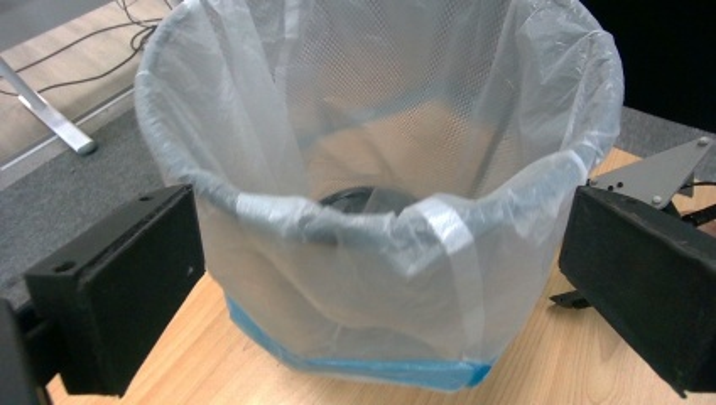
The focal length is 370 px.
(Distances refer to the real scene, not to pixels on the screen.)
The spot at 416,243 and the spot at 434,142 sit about 25.0 centimetres from each other.
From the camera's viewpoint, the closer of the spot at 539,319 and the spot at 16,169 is the spot at 539,319.
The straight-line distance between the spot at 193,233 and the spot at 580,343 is 38.9 centimetres.
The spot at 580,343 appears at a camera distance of 35.3 centimetres.
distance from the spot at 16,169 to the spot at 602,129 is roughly 180.8 centimetres
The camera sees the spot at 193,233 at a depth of 9.0 centimetres.
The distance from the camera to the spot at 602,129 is 14.1 centimetres.
